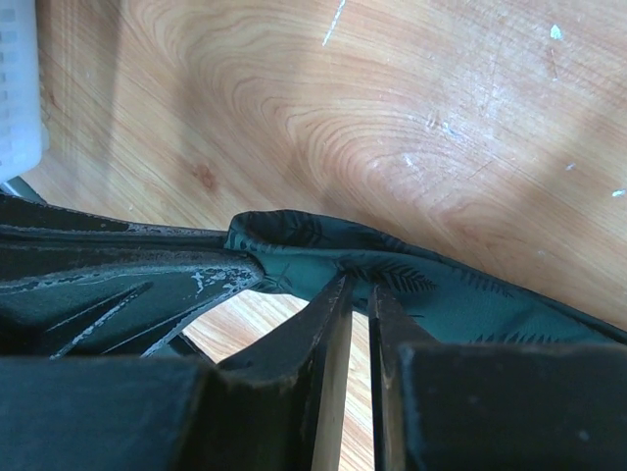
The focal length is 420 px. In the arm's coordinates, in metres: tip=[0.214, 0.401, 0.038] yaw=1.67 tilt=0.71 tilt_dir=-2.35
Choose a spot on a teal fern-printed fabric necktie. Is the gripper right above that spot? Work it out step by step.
Teal fern-printed fabric necktie: at (470, 308)
Spot straight below the gripper: (387, 262)
Offset right in the picture ≈ 0.038 m
Offset up in the picture ≈ -0.004 m
Picture right, in the arm's axes = (cos(yaw), sin(yaw)) = (cos(1.67), sin(1.67)) = (-0.099, 0.995)
Picture up, in the arm's axes = (-sin(yaw), cos(yaw)) = (-0.995, -0.099)
Move = offset right * picture right + offset up * picture up = 0.038 * (-0.099, 0.995) + (-0.004) * (-0.995, -0.099) = (0.000, 0.038) m
Goal = tip + move = (0.214, 0.401) + (0.000, 0.038) = (0.214, 0.439) m
Length of the move = sqrt(0.000^2 + 0.038^2) = 0.038 m
Lined up (within 0.02 m)? 0.038 >= 0.02, so no
